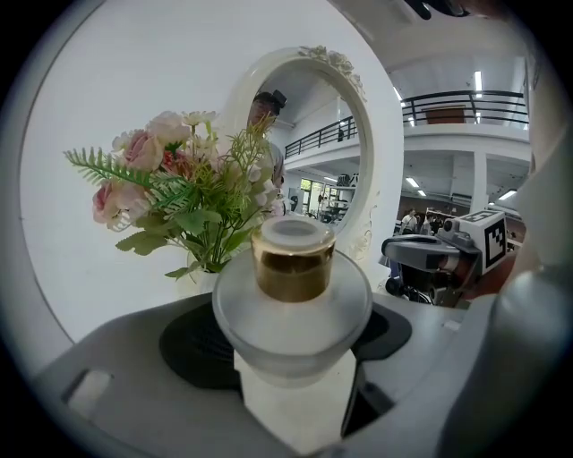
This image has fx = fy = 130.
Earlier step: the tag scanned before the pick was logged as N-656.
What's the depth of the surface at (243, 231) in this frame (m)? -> 0.213 meters
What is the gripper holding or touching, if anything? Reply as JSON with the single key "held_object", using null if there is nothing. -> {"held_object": "frosted bottle with a gold-colored collar"}
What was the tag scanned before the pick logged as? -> The tag was logged as N-656.
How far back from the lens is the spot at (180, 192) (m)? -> 0.090 meters
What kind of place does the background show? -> It shows a large indoor space with white walls, ceiling lights and an upper level with a dark railing.
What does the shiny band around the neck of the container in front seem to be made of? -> It seems to be made of shiny gold-colored metal or metal-look plastic.
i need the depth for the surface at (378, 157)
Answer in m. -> 0.454 meters
